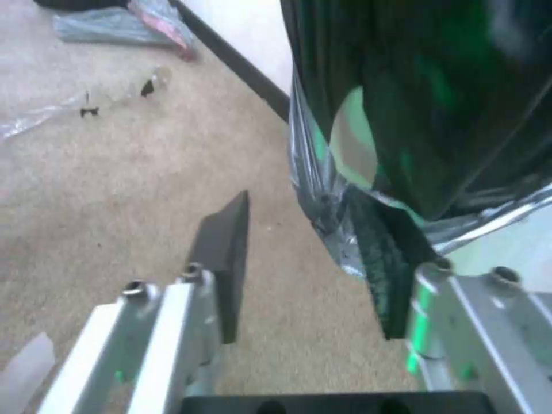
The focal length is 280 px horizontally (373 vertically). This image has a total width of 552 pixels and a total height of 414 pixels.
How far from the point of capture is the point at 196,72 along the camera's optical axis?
827 millimetres

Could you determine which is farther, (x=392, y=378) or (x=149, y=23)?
(x=149, y=23)

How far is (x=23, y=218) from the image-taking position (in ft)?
1.505

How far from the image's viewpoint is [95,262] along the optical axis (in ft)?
1.428

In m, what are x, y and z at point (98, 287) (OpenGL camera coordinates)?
(-0.268, -0.090, -0.412)

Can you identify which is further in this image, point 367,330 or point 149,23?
point 149,23

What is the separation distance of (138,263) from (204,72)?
53.8 cm

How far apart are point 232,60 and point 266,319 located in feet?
2.150

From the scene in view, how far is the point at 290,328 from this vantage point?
0.434 m

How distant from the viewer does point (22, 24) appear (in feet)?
2.691

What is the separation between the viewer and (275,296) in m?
0.459

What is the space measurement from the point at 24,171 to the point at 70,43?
442mm

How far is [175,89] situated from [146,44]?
22.3cm

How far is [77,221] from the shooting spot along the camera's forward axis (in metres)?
0.472

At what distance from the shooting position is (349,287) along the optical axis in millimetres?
490

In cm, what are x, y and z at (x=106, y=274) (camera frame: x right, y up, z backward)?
(-26.4, -7.8, -42.6)

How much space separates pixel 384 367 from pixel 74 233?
0.520 meters

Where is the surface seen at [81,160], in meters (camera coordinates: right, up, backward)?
(-0.393, 0.071, -0.553)

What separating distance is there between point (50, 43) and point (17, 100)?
9.41 inches

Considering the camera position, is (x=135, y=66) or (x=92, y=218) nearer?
(x=92, y=218)

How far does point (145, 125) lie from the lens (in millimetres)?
648
